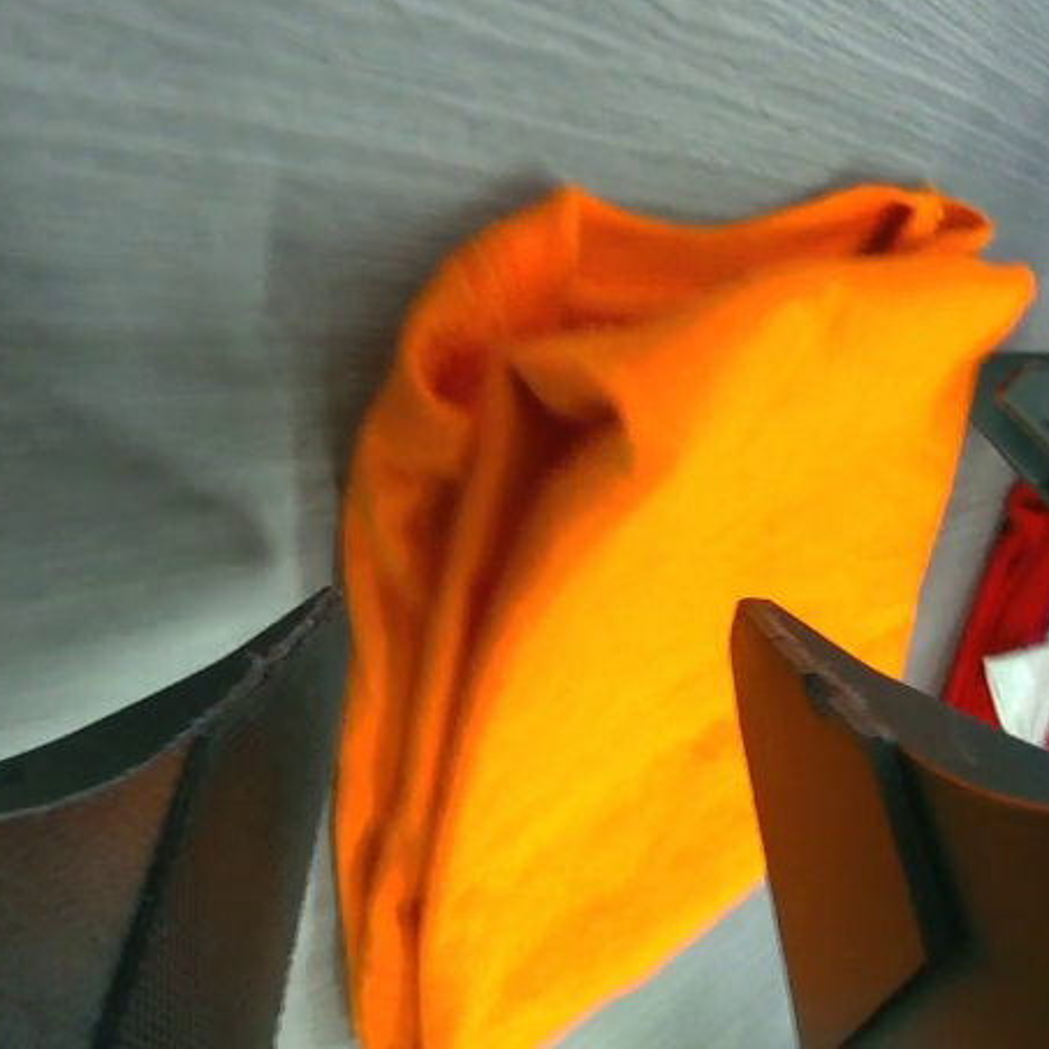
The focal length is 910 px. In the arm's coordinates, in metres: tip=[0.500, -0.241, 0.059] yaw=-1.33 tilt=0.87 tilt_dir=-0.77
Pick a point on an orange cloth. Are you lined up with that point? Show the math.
Orange cloth: at (640, 424)
Going straight down, the gripper lands at: (468, 565)
Offset right in the picture ≈ 0.026 m
Offset up in the picture ≈ 0.025 m
Picture right, in the arm's axes = (cos(yaw), sin(yaw)) = (cos(-1.33), sin(-1.33)) = (0.238, -0.971)
Picture up, in the arm's axes = (-sin(yaw), cos(yaw)) = (0.971, 0.238)
Move = offset right × picture right + offset up × picture up = 0.026 × (0.238, -0.971) + 0.025 × (0.971, 0.238) = (0.030, -0.019) m
Target = tip + move = (0.500, -0.241) + (0.030, -0.019) = (0.530, -0.260) m
Length of the move = √(0.030² + (-0.019)²) = 0.036 m
Lined up (within 0.02 m)? 0.036 ≥ 0.02, so no
